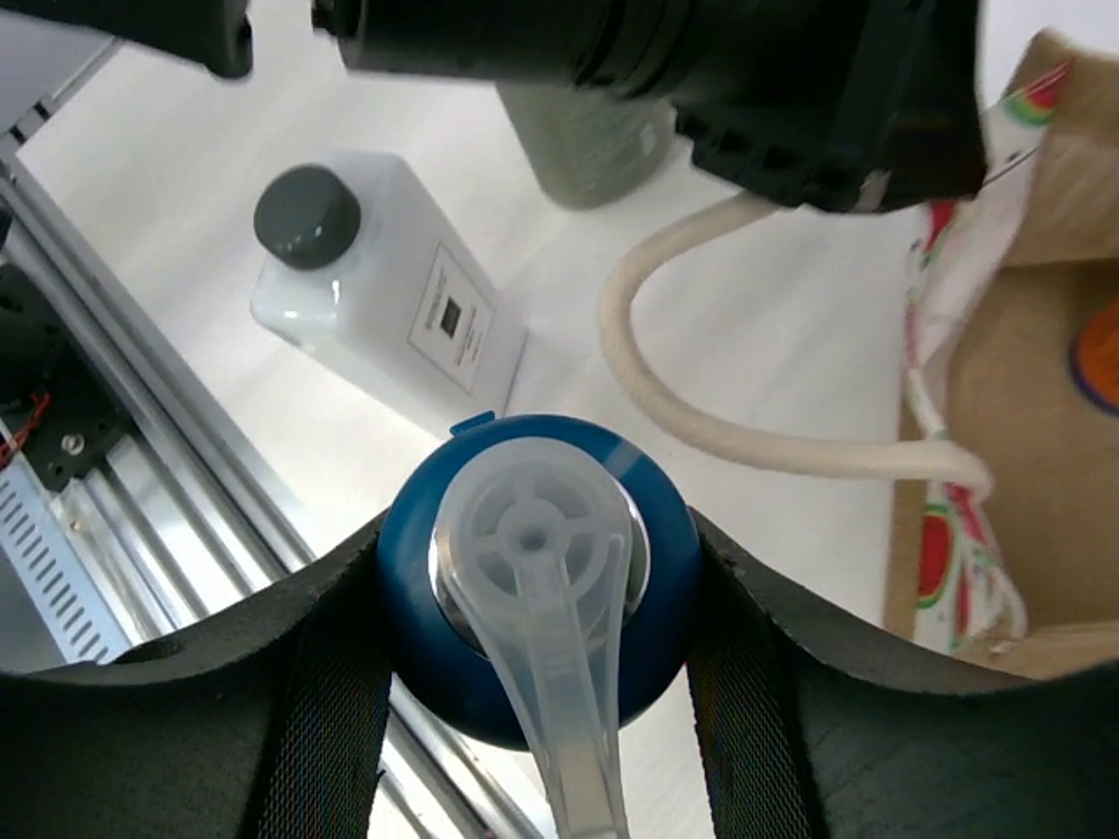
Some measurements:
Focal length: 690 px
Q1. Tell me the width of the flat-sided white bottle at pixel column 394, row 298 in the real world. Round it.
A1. 8 centimetres

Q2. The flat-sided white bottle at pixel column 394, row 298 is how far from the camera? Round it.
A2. 26 centimetres

